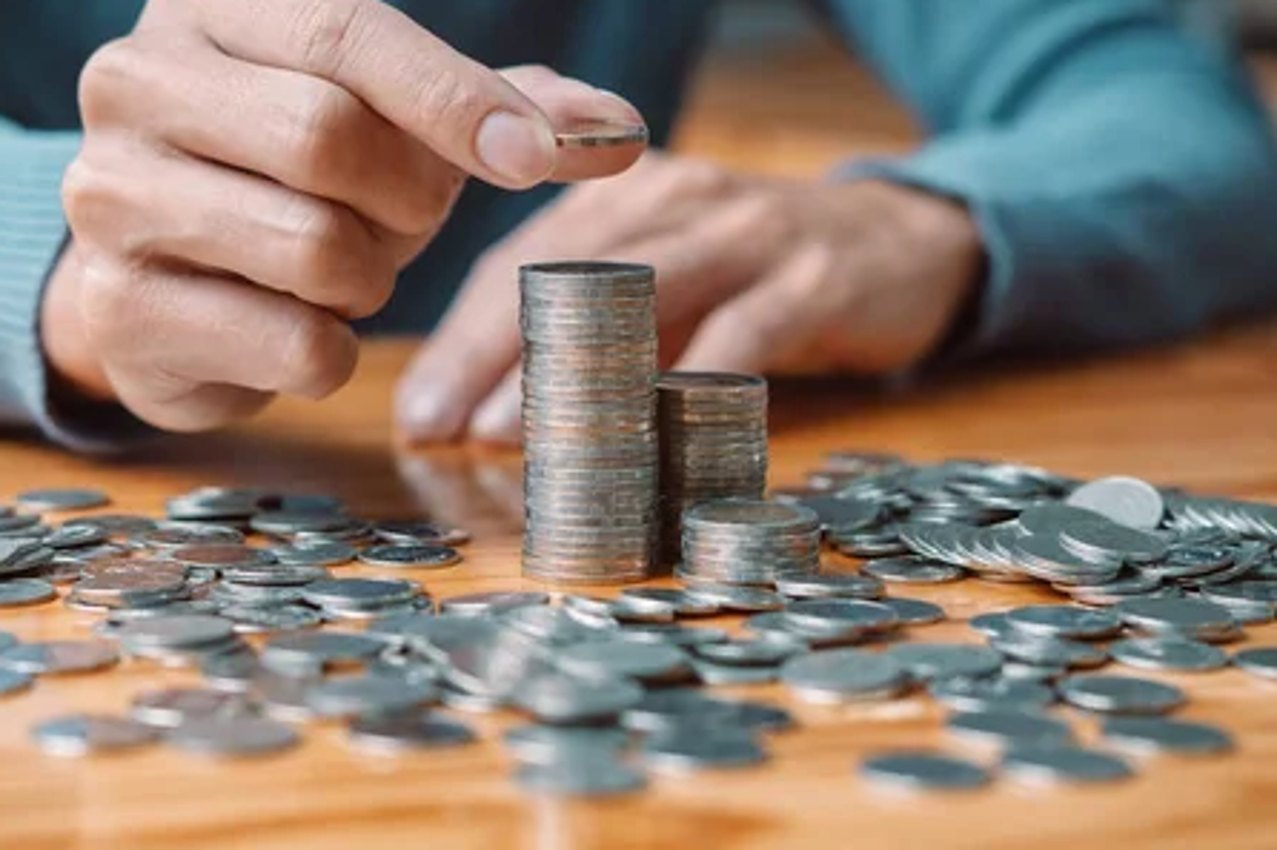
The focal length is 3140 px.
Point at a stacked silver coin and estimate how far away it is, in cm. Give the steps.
Pixel: (588, 422)
Opposite edges: (588, 261), (591, 582)
Size in the image = √((591 − 588)² + (582 − 261)²) = 321 px
True size ≈ 6.5 cm
Distance from the camera = focal length × true size / size in the image = 3140 × 6.5 / 321 = 63.6 cm
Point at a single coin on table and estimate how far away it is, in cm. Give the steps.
Pixel: (1166, 736)
Opposite edges: (1100, 731), (1235, 742)
Size in the image = √((1235 − 1100)² + (742 − 731)²) = 135 px
True size ≈ 2.3 cm
Distance from the camera = focal length × true size / size in the image = 3140 × 2.3 / 135 = 53.5 cm
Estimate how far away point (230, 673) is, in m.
0.561
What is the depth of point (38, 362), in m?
0.742
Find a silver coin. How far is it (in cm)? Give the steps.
Pixel: (923, 771)
Opposite edges: (860, 768), (989, 777)
Size in the image = √((989 − 860)² + (777 − 768)²) = 129 px
True size ≈ 2.1 cm
Distance from the camera = focal length × true size / size in the image = 3140 × 2.1 / 129 = 51.1 cm
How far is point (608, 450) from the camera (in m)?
0.633
